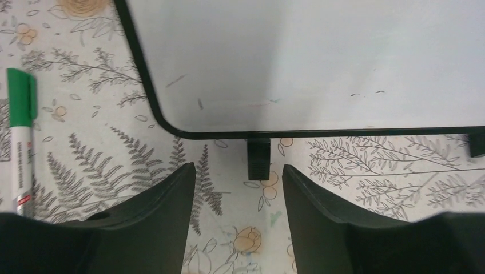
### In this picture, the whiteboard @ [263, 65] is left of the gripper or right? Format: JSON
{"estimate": "right"}

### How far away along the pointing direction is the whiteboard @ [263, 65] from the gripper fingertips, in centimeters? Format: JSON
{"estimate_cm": 1.3}

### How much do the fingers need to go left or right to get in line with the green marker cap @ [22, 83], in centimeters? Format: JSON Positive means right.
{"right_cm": -15.1}

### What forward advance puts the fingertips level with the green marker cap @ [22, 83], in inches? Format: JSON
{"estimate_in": 2.2}

